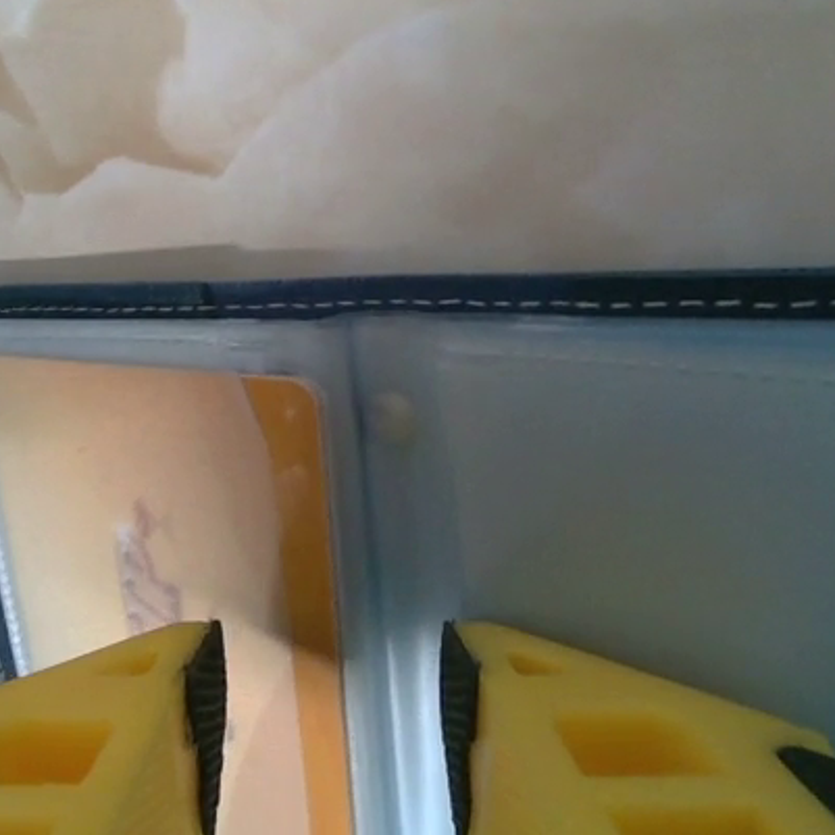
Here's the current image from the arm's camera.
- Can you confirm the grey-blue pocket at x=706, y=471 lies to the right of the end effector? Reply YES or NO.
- YES.
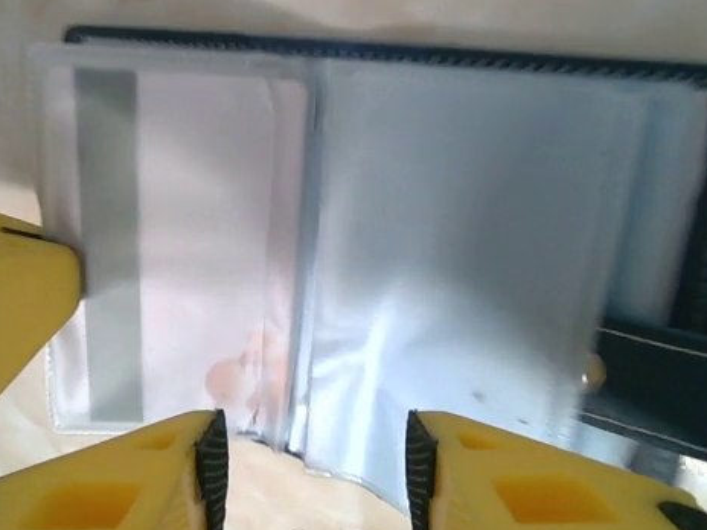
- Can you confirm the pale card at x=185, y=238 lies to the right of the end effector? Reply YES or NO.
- NO.
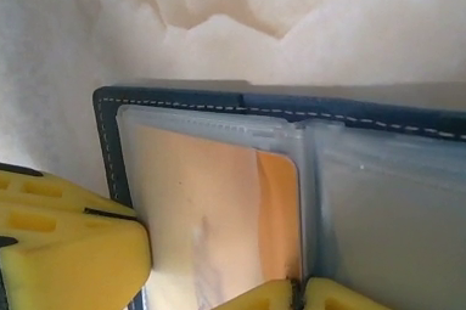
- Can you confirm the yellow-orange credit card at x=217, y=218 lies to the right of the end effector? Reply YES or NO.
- NO.
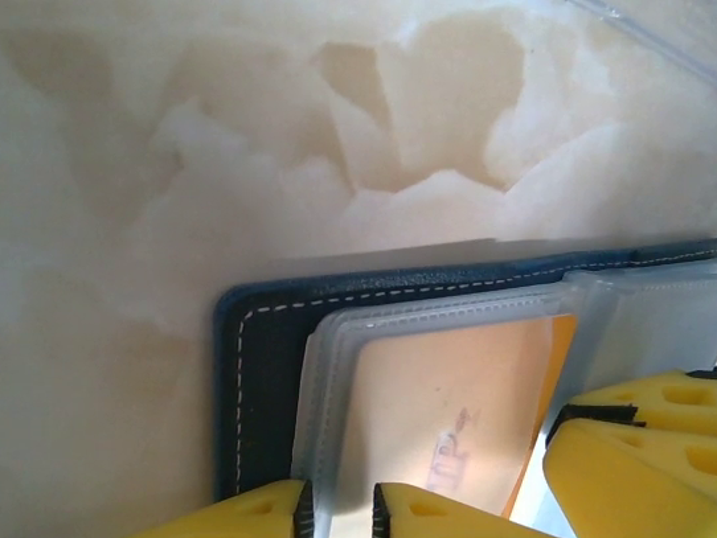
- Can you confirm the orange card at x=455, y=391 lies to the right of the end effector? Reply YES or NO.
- YES.
